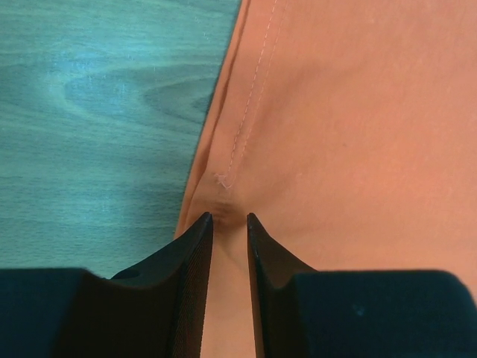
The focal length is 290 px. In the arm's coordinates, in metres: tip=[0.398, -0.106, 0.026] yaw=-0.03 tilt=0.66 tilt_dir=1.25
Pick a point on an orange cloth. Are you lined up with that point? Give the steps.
Orange cloth: pixel (340, 133)
Spot straight below the gripper: (225, 214)
Gap right in the picture ≈ 0.065 m
Gap up in the picture ≈ 0.041 m
Picture right, in the arm's axes = (cos(yaw), sin(yaw)) = (cos(-0.03), sin(-0.03)) = (1.000, -0.030)
Picture up, in the arm's axes = (-sin(yaw), cos(yaw)) = (0.030, 1.000)
Move = gap right × picture right + gap up × picture up = 0.065 × (1.000, -0.030) + 0.041 × (0.030, 1.000) = (0.066, 0.039) m
Goal = tip + move = (0.398, -0.106) + (0.066, 0.039) = (0.464, -0.067) m
Distance to move = √(0.066² + 0.039²) = 0.077 m
Lined up (within 0.02 m)? 0.077 ≥ 0.02, so no
